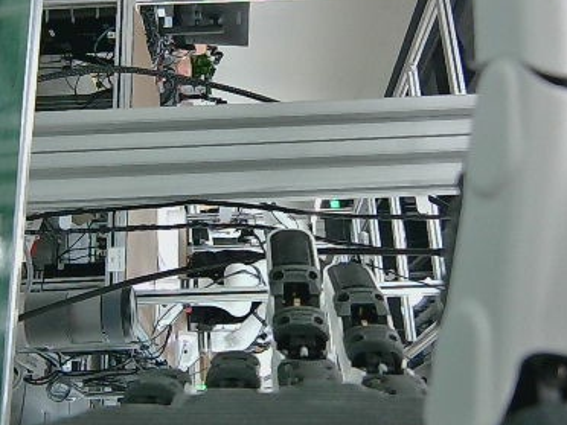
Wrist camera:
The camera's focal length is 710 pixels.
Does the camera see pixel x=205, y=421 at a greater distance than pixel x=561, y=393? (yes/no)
Yes.
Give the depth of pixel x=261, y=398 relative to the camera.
Approximately 10.1 cm.
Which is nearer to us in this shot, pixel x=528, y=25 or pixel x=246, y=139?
Pixel x=528, y=25.
